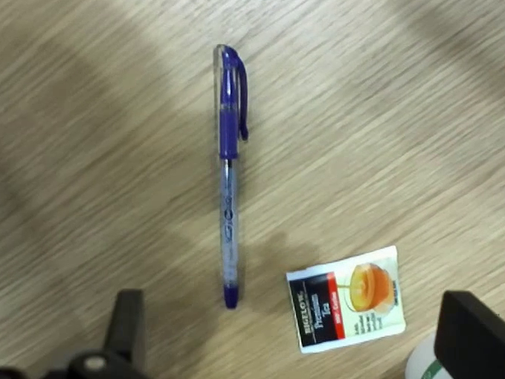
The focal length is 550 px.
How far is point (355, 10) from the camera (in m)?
0.265
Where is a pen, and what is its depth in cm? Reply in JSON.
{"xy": [230, 68], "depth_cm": 26.5}
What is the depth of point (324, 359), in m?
0.339
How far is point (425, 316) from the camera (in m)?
0.332
